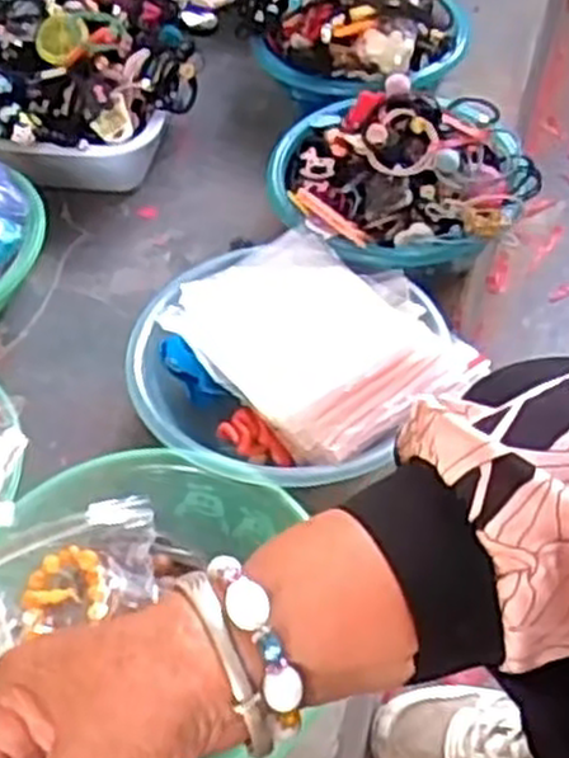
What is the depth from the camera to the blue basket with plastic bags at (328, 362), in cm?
72.6
